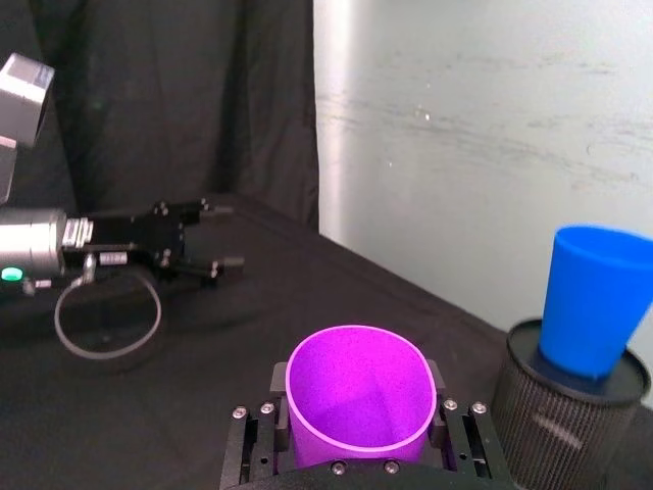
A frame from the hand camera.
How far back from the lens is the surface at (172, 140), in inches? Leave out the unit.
31.6
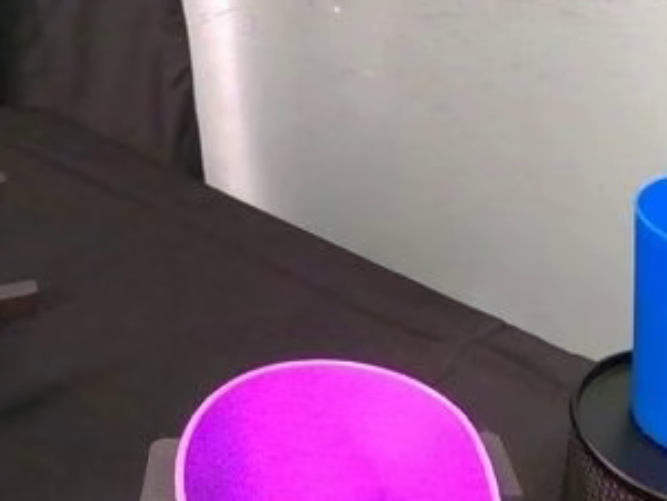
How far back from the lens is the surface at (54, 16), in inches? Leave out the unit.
36.2
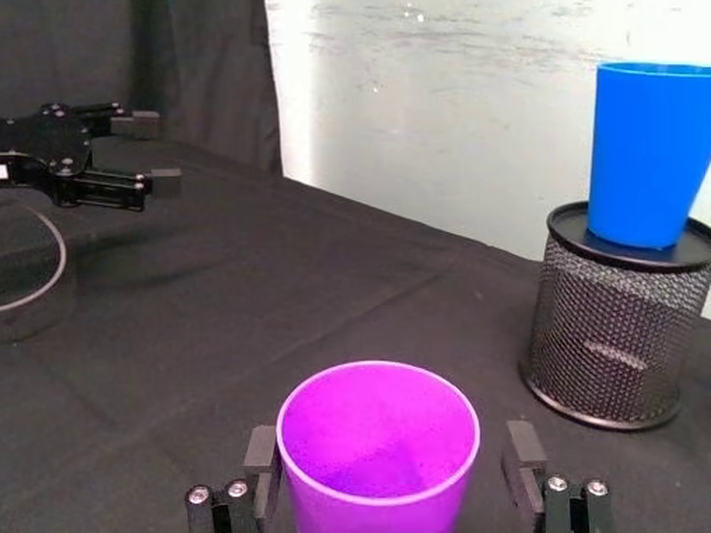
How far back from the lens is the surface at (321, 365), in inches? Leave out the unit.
13.2
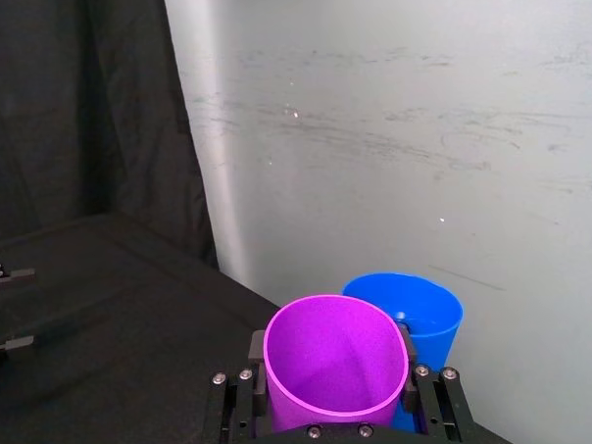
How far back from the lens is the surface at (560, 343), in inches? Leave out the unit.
21.7
